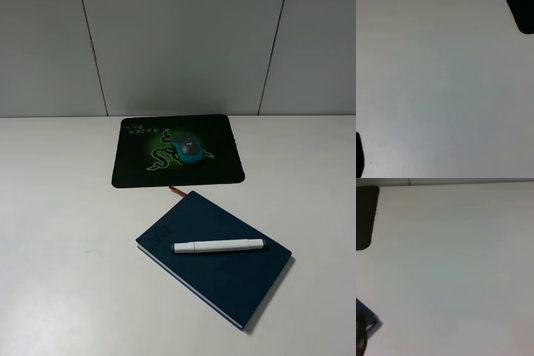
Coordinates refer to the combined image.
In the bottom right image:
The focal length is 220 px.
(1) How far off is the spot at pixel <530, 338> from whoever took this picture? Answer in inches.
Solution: 14.1 in.
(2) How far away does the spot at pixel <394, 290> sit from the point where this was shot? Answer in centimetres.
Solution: Around 42.2 cm.
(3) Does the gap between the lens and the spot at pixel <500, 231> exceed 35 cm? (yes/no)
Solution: yes
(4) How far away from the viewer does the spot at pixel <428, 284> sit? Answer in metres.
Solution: I'd estimate 0.426 m.
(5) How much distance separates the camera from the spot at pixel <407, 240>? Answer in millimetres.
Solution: I'd say 496 mm.
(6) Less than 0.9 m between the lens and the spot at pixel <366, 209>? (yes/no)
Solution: yes
